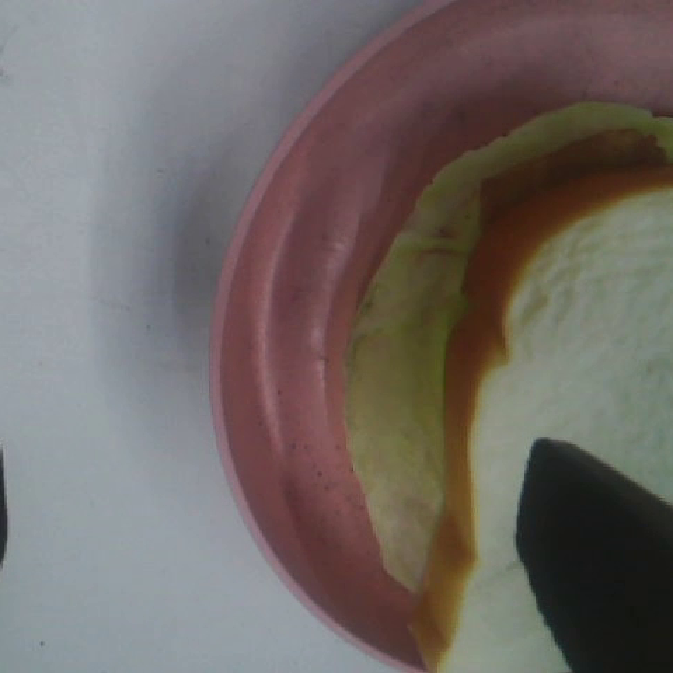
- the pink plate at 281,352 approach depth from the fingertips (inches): 3.5
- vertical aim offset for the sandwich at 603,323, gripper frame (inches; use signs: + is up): 0.3
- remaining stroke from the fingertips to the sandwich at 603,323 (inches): 2.2
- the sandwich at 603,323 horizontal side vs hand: right
